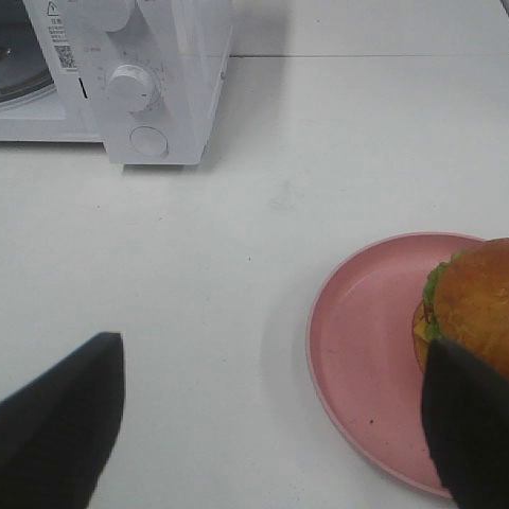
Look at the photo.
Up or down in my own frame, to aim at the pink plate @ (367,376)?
down
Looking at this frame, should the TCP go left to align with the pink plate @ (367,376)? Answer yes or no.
No.
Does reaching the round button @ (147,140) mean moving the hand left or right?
left
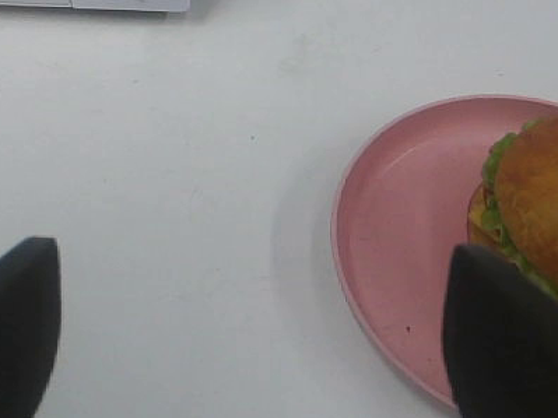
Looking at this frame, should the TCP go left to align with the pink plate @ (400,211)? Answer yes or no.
No.
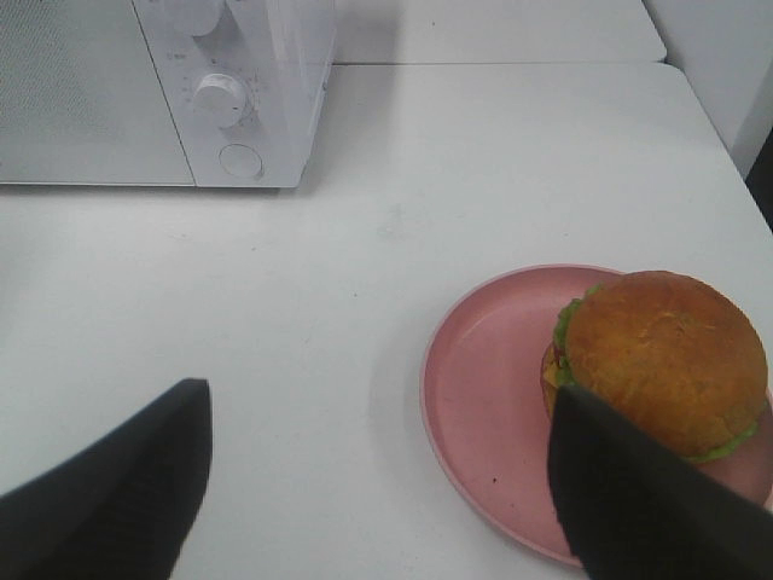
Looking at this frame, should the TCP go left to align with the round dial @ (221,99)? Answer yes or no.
Yes.
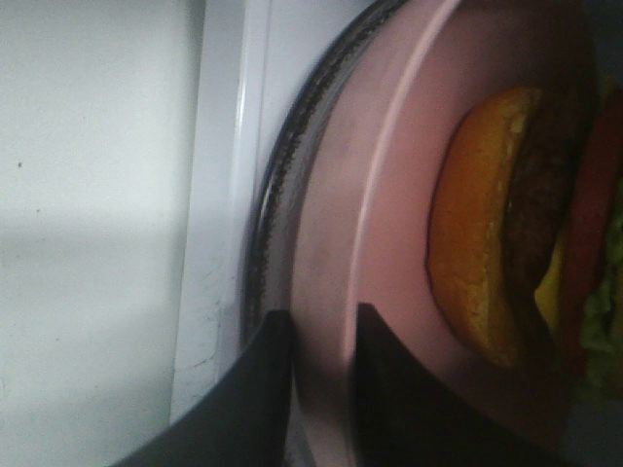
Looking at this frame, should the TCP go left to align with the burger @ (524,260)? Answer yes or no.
No.
